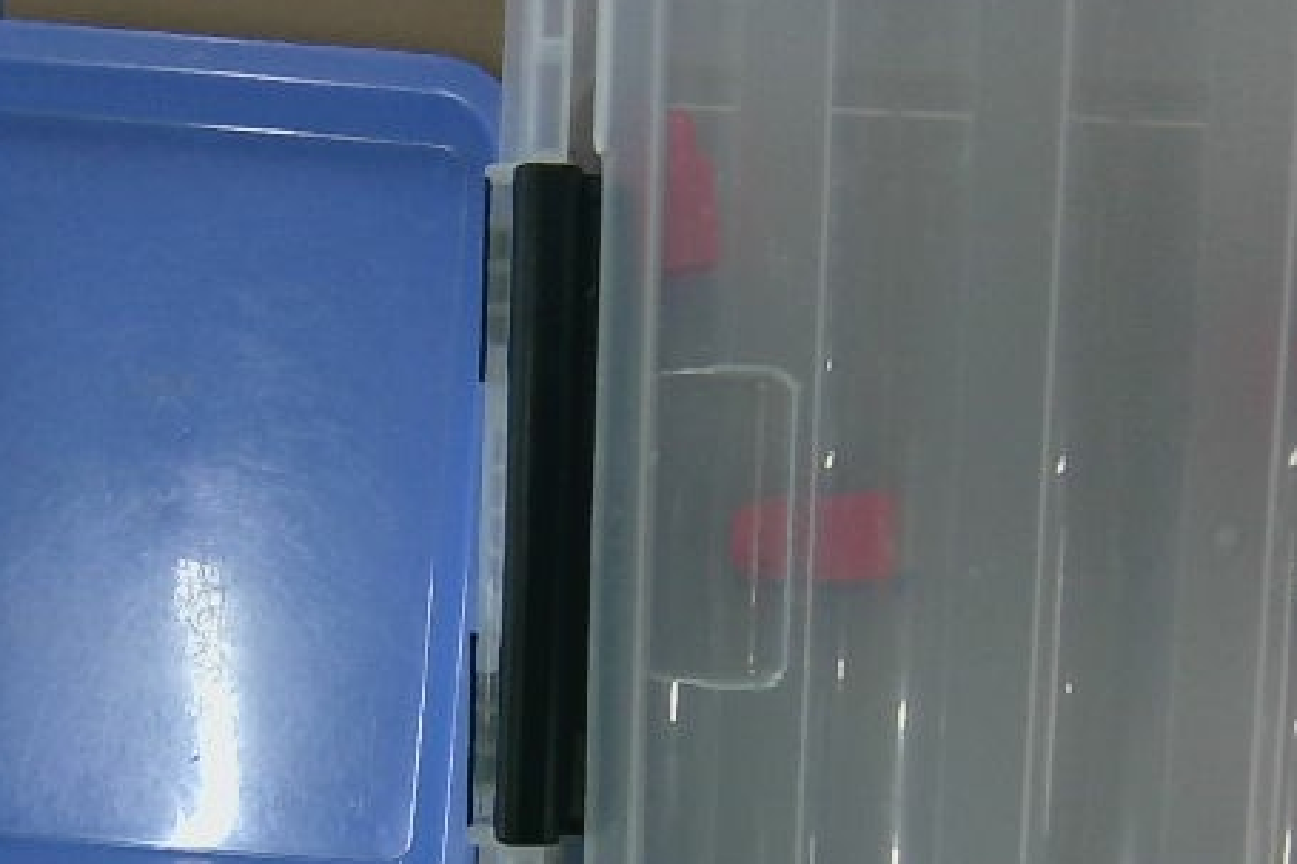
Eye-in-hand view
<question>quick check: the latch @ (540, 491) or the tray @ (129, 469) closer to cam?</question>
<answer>the latch</answer>
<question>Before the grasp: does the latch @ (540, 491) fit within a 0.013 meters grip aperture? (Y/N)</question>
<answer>N</answer>
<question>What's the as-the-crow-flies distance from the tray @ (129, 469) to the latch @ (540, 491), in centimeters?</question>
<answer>23 centimeters</answer>
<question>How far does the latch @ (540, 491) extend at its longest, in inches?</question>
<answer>7 inches</answer>
